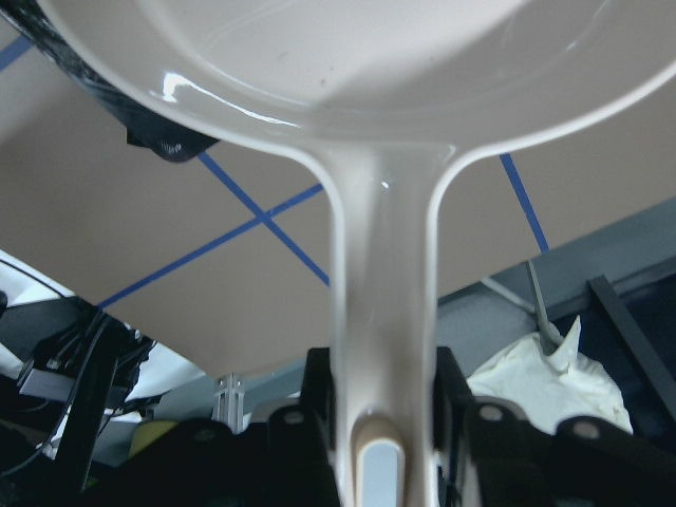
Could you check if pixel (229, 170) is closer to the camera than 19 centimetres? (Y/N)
N

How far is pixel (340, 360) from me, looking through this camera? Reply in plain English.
Seen from the camera, pixel (340, 360) lies at a depth of 14.5 centimetres.

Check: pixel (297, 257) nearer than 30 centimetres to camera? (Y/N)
N

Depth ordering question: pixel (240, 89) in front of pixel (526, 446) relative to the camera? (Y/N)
N

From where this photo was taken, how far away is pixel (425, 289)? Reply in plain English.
From the viewpoint of this photo, pixel (425, 289) is 14.5 centimetres away.

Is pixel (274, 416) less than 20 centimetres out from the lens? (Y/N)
Y

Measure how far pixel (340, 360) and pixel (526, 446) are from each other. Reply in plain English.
Pixel (526, 446) lies at a distance from pixel (340, 360) of about 6.2 centimetres.

